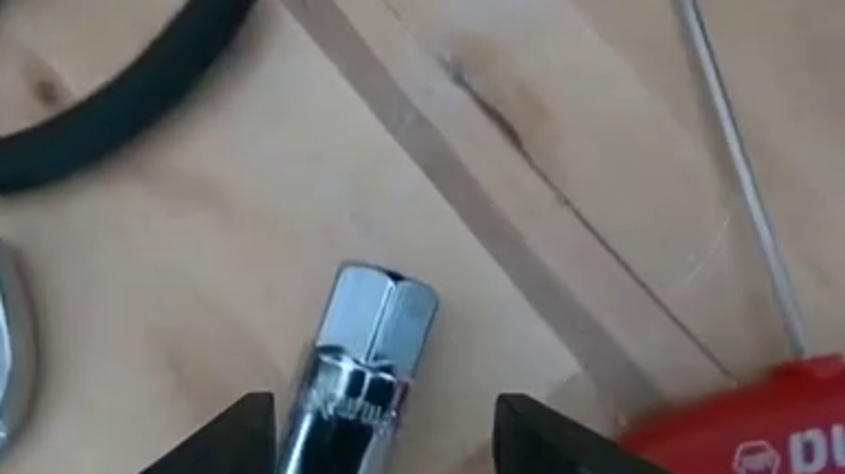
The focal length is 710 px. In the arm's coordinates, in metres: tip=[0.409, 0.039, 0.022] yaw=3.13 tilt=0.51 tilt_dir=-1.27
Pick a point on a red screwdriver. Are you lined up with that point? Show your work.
Red screwdriver: at (841, 444)
Going straight down, the gripper lands at: (392, 415)
Error right in the image ≈ 0.072 m
Error up in the image ≈ -0.004 m
Image right, in the arm's axes = (cos(yaw), sin(yaw)) = (cos(3.13), sin(3.13)) = (-1.000, 0.012)
Image up, in the arm's axes = (-sin(yaw), cos(yaw)) = (-0.012, -1.000)
Move = error right × image right + error up × image up = 0.072 × (-1.000, 0.012) + (-0.004) × (-0.012, -1.000) = (-0.072, 0.005) m
Target = tip + move = (0.409, 0.039) + (-0.072, 0.005) = (0.337, 0.044) m
Distance to move = √((-0.072)² + 0.005²) = 0.072 m
Lined up (within 0.02 m)? 0.072 ≥ 0.02, so no
